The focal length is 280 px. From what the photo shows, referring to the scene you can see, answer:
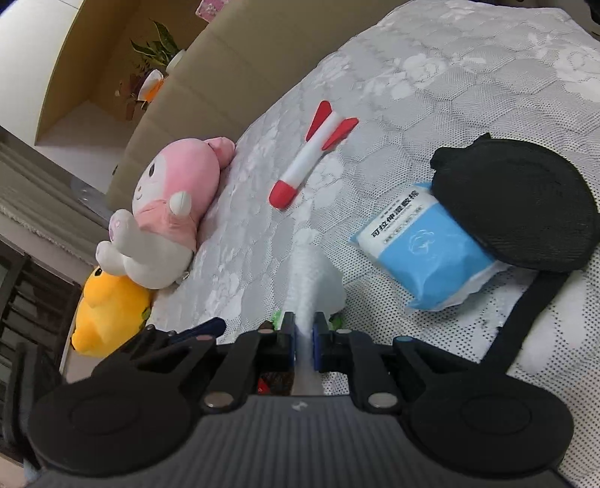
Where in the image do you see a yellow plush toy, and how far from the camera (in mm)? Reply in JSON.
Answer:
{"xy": [109, 312], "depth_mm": 601}

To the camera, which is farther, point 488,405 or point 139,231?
point 139,231

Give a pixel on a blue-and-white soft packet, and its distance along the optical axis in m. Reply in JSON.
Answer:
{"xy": [424, 244], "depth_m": 0.159}

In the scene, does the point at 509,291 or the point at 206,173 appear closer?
the point at 509,291

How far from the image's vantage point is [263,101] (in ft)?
2.439

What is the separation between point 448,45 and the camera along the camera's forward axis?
0.281 metres

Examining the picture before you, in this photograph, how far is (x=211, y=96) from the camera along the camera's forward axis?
72.6 cm

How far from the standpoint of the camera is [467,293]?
14.2 cm

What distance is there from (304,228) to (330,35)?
2.033 feet

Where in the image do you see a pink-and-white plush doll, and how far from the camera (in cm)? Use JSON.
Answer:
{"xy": [165, 214], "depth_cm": 53.2}

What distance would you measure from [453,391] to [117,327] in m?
0.795

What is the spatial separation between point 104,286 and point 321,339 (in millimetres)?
715

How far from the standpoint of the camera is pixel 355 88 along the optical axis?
0.416 meters

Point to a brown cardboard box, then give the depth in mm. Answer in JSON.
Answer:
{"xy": [210, 60], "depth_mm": 638}

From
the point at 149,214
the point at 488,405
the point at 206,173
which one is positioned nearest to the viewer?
the point at 488,405

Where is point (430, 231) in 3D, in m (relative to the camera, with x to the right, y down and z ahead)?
(0.080, -0.014, 0.159)

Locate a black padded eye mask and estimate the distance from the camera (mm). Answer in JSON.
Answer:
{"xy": [518, 203], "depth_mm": 127}

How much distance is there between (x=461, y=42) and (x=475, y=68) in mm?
89

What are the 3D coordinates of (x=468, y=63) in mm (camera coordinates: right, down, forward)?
(208, -238, 239)

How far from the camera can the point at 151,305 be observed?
69.3 cm

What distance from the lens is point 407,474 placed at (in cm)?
3.5

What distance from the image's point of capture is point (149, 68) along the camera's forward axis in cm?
93.7
